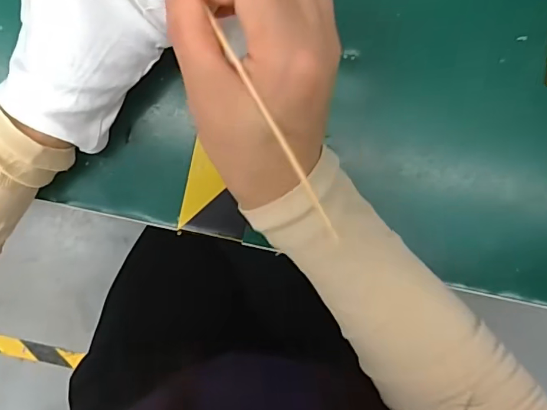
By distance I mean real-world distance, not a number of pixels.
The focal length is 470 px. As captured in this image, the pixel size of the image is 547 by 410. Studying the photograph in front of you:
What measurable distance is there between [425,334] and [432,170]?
0.096m

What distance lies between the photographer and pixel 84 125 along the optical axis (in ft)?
0.723

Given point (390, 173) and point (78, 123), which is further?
point (390, 173)

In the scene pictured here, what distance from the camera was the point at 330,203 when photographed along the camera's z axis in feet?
0.695

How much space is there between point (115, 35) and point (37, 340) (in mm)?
1041

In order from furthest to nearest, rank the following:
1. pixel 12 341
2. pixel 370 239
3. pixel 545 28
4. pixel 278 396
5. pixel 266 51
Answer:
pixel 12 341 > pixel 278 396 > pixel 545 28 > pixel 370 239 > pixel 266 51

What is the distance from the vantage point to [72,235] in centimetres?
104.6

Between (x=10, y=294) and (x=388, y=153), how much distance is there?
102.5cm

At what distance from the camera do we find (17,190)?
22.3 cm

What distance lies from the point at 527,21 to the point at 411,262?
16.1cm

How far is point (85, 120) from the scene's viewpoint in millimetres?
219

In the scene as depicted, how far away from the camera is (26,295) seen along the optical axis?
103.7 cm

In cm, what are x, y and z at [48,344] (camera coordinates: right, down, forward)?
(-51.9, 31.6, 105.0)

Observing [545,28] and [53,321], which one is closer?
[545,28]

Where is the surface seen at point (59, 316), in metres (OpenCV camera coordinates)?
(-0.497, 0.255, 1.055)

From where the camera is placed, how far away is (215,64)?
0.179m

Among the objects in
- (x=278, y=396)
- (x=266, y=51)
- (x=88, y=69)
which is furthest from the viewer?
(x=278, y=396)

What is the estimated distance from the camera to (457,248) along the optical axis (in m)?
0.939

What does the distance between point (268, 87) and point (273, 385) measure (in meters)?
0.240

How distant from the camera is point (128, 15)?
0.199m

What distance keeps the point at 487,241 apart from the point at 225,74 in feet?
2.632

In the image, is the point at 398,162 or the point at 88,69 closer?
the point at 88,69

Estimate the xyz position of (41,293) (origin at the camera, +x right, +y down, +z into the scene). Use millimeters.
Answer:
(-537, 202, 1044)
